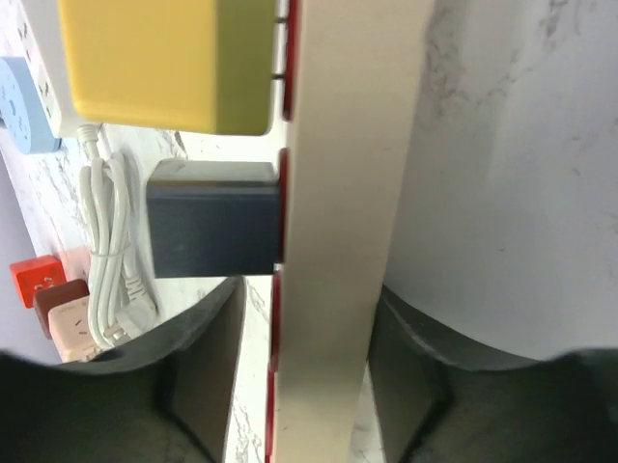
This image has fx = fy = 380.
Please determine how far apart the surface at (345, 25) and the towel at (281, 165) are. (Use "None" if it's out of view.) None
What's the z-distance of the strip at (338, 241) from the camera? (Use "None" if it's out of view.) 4.0 in.
Report the depth value at the surface at (162, 84). 3.4 in.
What is the depth value of the grey plug at (212, 217)? (Use "None" if it's out of view.) 3.8 in.
